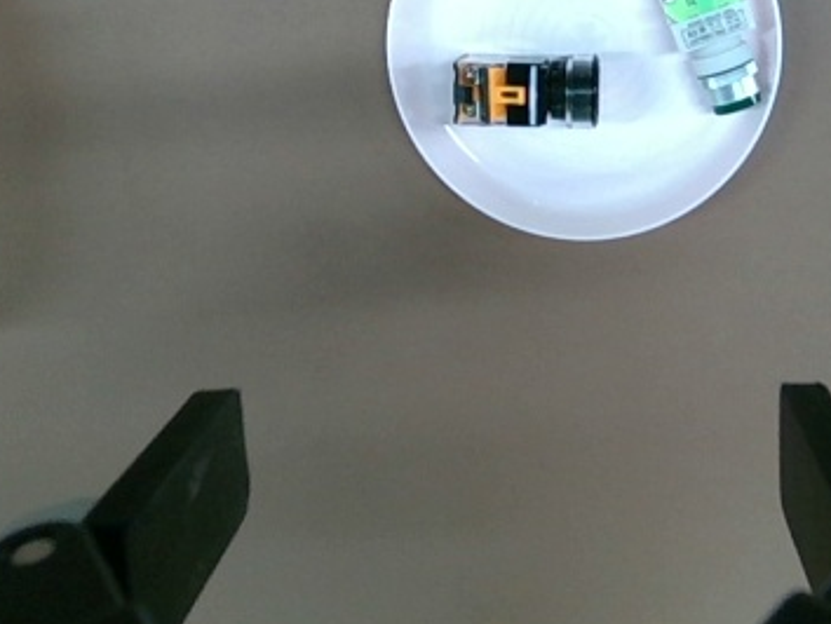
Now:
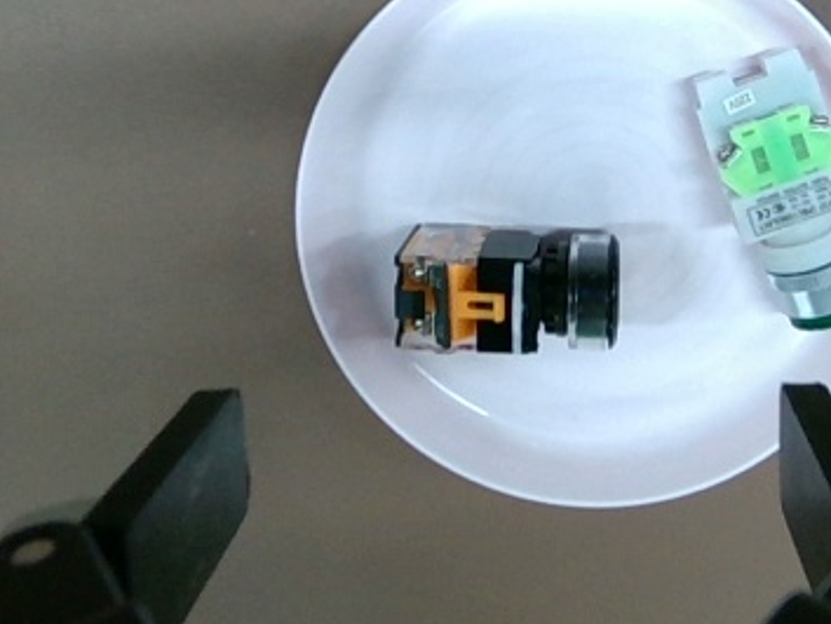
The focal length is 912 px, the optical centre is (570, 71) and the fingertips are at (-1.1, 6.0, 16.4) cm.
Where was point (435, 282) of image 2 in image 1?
[479, 80]
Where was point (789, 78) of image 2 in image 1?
out of view
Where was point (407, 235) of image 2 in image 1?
[459, 58]
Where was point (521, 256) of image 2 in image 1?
[535, 62]
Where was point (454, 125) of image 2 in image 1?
out of view
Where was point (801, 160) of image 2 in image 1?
out of view
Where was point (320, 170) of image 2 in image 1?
[402, 15]
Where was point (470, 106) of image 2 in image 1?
out of view
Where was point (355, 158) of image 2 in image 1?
[425, 8]
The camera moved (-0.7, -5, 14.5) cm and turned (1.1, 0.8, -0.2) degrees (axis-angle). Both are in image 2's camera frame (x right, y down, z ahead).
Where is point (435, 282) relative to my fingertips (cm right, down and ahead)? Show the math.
Match in image 1: (479, 80)
Lens distortion: small
Corrected for the turn = (479, 80) rotated by (-1.1, -0.8, 0.2) degrees = (466, 97)
Disparity in y = 97 − 282 = -185 px
Pixels from centre = 97 − 71 = 26 px
Depth = (focal length × move down − pixels from centre × move ahead) ÷ disparity = (912 × (-5) − 26 × 14.5) ÷ (-185) = (-4560 − 377) ÷ (-185) = -4937 ÷ (-185) = 26.7 cm
Right of the camera = (x − centre x) × depth ÷ focal length = (435 − 570) × 26.7 ÷ 912 = -4.0 cm
Down from the camera = (y − centre y) × depth ÷ focal length = (282 − 71) × 26.7 ÷ 912 = 6.2 cm
From the fingertips = (right, down, depth) − fingertips = (-4.0, 6.2, 26.7) − (-1.1, 6.0, 16.4) = (-2.9, 0.2, 10.3) cm
Is that point where the fingertips would close? no
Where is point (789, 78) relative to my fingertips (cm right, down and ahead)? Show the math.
Match in image 1: out of view, so can't triangulate
Estimated depth ≈ 26.8 cm
Right of the camera = (x − centre x) × depth ÷ focal length = (789 − 570) × 26.8 ÷ 912 = 6.4 cm
Down from the camera = (y − centre y) × depth ÷ focal length = (78 − 71) × 26.8 ÷ 912 = 0.2 cm
From the fingertips = (right, down, depth) − fingertips = (6.4, 0.2, 26.8) − (-1.1, 6.0, 16.4) = (7.5, -5.8, 10.4) cm
Is that point where the fingertips would close? no
